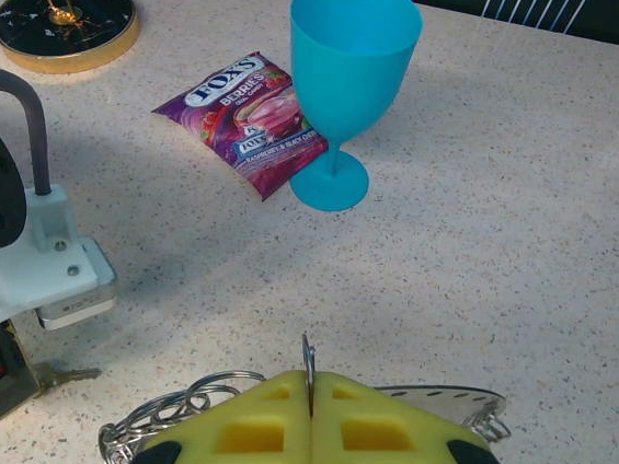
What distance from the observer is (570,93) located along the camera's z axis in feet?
1.639

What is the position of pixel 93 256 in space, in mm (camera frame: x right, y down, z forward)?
(-120, 14, 236)

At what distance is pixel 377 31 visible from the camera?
29.6cm

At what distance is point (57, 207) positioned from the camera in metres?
0.222

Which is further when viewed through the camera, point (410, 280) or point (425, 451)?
point (410, 280)

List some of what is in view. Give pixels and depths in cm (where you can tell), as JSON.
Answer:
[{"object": "blue goblet", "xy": [348, 67], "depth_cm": 25.3}, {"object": "keyring", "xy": [443, 396]}, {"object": "purple candy bag", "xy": [250, 111], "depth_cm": 40.6}]

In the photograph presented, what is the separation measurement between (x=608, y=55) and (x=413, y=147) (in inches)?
12.87

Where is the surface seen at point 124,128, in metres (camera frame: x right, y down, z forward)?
(-0.186, -0.104, 0.428)

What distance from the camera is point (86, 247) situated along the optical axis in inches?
9.31

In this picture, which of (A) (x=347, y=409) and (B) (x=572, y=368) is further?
(B) (x=572, y=368)

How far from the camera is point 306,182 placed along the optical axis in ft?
1.315

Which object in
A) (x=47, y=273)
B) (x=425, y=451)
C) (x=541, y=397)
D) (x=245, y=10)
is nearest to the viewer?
(x=425, y=451)

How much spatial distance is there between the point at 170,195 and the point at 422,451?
362 mm

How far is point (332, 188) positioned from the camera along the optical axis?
15.69 inches

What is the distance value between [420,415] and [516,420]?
28.4 cm

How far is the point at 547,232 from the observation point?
392 mm

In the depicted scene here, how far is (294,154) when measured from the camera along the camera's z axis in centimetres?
39.2

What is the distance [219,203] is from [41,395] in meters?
0.199
